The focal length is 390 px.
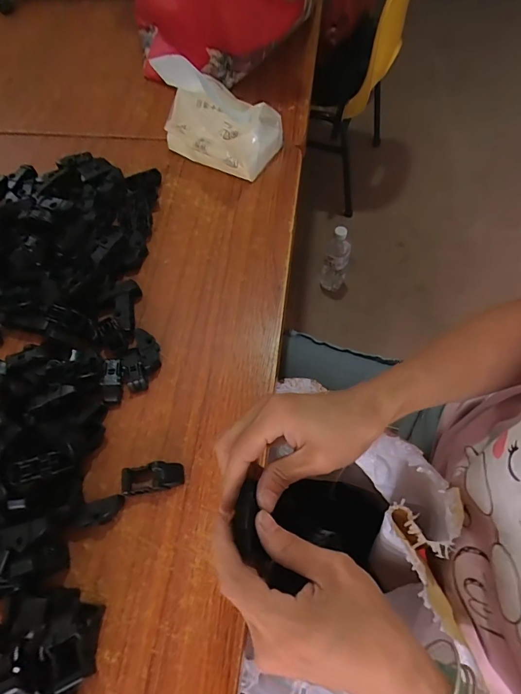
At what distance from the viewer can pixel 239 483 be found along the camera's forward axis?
0.830 feet

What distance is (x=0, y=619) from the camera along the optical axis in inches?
11.67

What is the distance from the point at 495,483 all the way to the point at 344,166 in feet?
3.581

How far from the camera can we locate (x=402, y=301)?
115.4cm

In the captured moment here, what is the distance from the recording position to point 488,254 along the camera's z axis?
1182mm

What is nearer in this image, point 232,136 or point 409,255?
point 232,136

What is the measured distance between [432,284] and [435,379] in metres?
0.979

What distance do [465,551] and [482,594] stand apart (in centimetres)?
2.9

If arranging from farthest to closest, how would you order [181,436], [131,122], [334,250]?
1. [334,250]
2. [131,122]
3. [181,436]

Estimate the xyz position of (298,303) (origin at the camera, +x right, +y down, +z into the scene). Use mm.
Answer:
(108, -125, 1109)

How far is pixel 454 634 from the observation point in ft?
0.919

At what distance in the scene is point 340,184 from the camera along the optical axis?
1216 millimetres

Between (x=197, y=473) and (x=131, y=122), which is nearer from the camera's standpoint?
(x=197, y=473)

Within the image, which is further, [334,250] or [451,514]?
[334,250]

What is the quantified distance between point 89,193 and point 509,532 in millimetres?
537

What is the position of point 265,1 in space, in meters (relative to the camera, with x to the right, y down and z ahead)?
(0.006, -0.453, 0.512)

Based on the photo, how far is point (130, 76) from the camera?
2.010 feet

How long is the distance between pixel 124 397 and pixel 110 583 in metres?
0.155

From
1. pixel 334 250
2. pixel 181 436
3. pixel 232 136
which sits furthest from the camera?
pixel 334 250

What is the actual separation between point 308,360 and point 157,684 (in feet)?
1.216

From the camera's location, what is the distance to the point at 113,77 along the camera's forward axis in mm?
614

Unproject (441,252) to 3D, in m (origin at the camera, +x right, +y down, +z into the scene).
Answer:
(0.549, -0.288, 1.186)

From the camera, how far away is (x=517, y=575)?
255 mm
